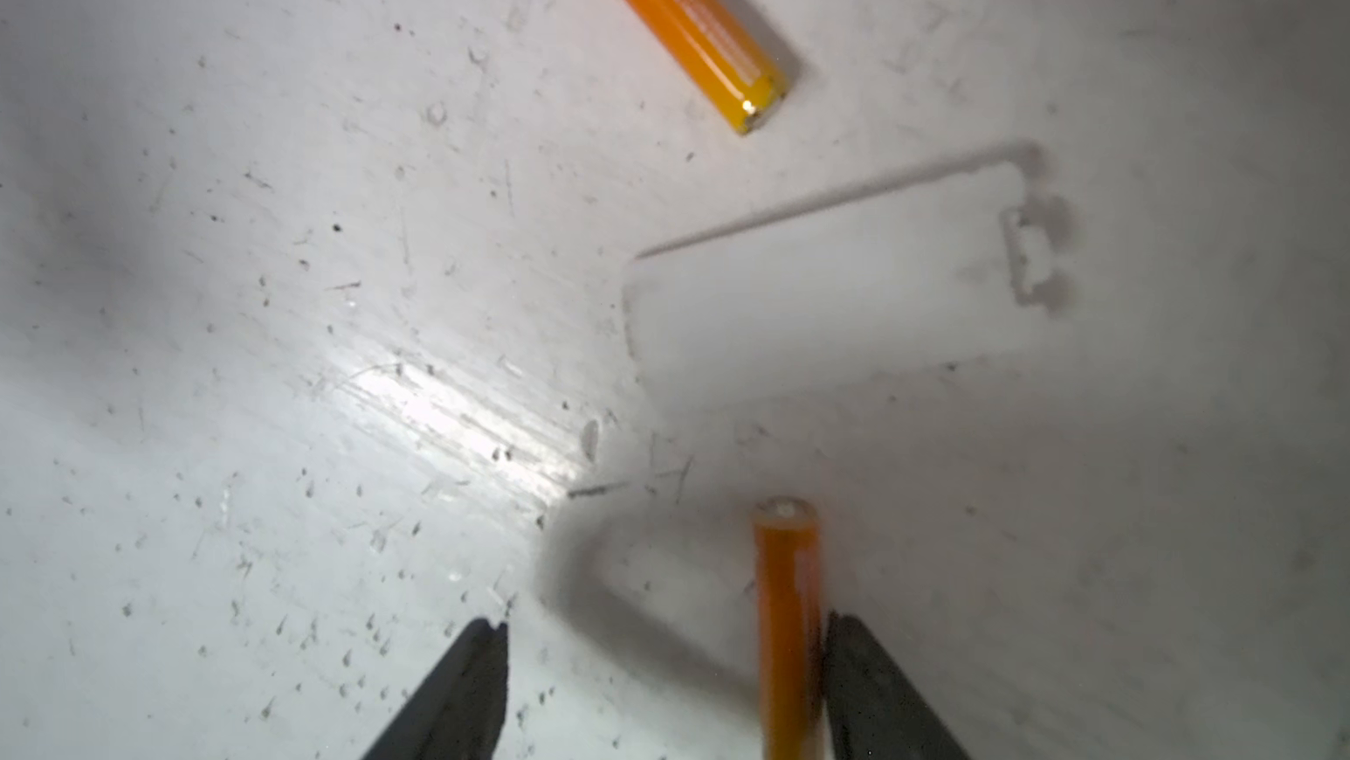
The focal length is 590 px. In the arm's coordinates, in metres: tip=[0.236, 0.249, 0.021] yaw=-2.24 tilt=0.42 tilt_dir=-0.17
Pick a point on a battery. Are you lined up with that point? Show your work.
Battery: at (723, 59)
Spot straight below the gripper: (672, 604)
Offset right in the image: about 0.010 m
Offset up in the image: about 0.084 m
Image right, in the arm's axes = (cos(yaw), sin(yaw)) = (cos(-2.24), sin(-2.24)) = (-0.620, -0.784)
Image up, in the arm's axes = (-sin(yaw), cos(yaw)) = (0.784, -0.620)
Move = offset right * image right + offset up * image up = 0.010 * (-0.620, -0.784) + 0.084 * (0.784, -0.620) = (0.060, -0.060) m
Target = tip + move = (0.236, 0.249) + (0.060, -0.060) = (0.296, 0.189) m
Length of the move = sqrt(0.060^2 + (-0.060)^2) = 0.085 m
Lined up (within 0.02 m)? 0.085 >= 0.02, so no
